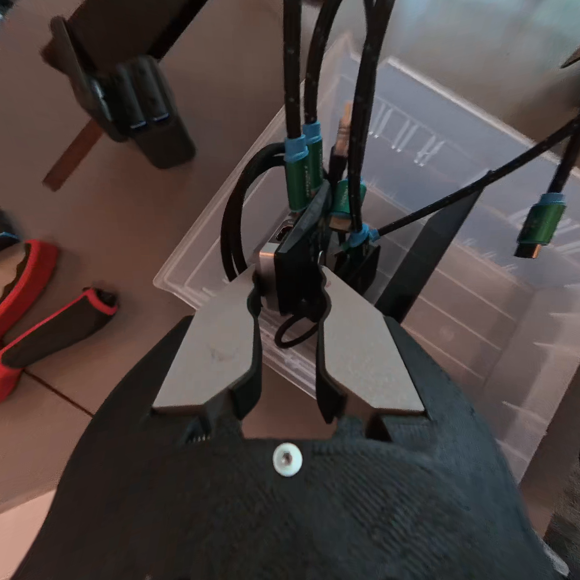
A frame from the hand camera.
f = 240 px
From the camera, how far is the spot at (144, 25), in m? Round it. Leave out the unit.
0.28
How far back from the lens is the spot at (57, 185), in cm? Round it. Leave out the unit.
25
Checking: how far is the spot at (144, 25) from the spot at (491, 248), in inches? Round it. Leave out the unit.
18
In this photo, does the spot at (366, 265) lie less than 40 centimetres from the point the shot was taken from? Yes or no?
Yes
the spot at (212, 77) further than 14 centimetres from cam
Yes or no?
Yes
